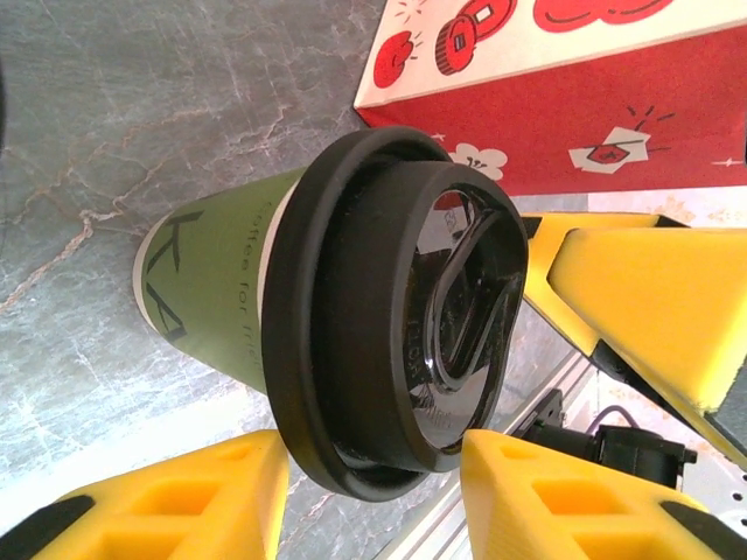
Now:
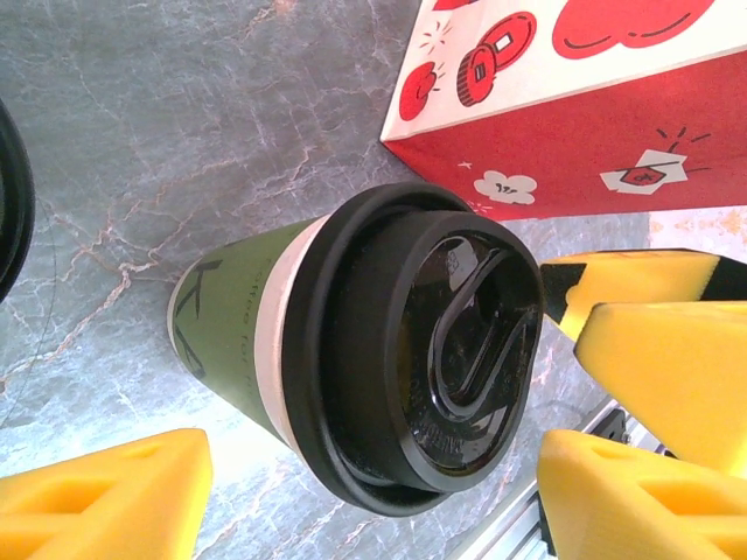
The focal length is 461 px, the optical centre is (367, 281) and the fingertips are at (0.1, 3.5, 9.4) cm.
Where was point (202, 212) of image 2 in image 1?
[172, 162]
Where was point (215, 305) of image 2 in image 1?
[200, 255]
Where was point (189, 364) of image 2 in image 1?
[162, 323]
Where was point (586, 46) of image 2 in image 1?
[567, 20]
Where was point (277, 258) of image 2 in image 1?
[279, 201]
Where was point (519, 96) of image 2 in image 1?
[500, 66]
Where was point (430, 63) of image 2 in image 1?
[406, 32]
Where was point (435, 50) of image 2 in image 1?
[412, 20]
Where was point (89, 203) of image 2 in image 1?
[47, 139]
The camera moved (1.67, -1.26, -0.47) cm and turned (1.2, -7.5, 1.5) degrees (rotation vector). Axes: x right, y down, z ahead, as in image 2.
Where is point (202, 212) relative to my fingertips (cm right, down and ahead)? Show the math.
Match in image 1: (172, 162)
Lens distortion: small
With the camera's turn undone = (172, 162) rotated by (-1.2, 7.5, -1.5) degrees = (238, 181)
Disparity in x = 238 - 202 = 36 px
Pixels from centre = 238 - 367 = -129 px
Depth = (focal length * move right - pixels from centre * move ahead) / disparity = (461 * 1.67 - (-129) * (-0.47)) / 36 = (769.87 - 60.63) / 36 = 709.24 / 36 = 19.7 cm
Right of the camera = (x - centre x) * depth / focal length = (202 - 367) * 19.7 / 461 = -7.1 cm
Down from the camera = (y - centre y) * depth / focal length = (212 - 281) * 19.7 / 461 = -2.9 cm
From the fingertips = (right, down, depth) - fingertips = (-7.1, -2.9, 19.7) - (0.1, 3.5, 9.4) = (-7.2, -6.4, 10.3) cm
Is that point where the fingertips would close? no
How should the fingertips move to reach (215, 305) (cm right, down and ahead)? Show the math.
Match in image 1: (200, 255)
Lens distortion: small
With the camera's turn undone = (200, 255) rotated by (-1.2, 7.5, -1.5) degrees = (265, 269)
Disparity in x = 265 - 215 = 50 px
Pixels from centre = 265 - 367 = -102 px
Depth = (focal length * move right - pixels from centre * move ahead) / disparity = (461 * 1.67 - (-102) * (-0.47)) / 50 = (769.87 - 47.94) / 50 = 721.93 / 50 = 14.4 cm
Right of the camera = (x - centre x) * depth / focal length = (215 - 367) * 14.4 / 461 = -4.7 cm
Down from the camera = (y - centre y) * depth / focal length = (305 - 281) * 14.4 / 461 = 0.7 cm
From the fingertips = (right, down, depth) - fingertips = (-4.7, 0.7, 14.4) - (0.1, 3.5, 9.4) = (-4.8, -2.8, 5.0) cm
Is that point where the fingertips would close? no
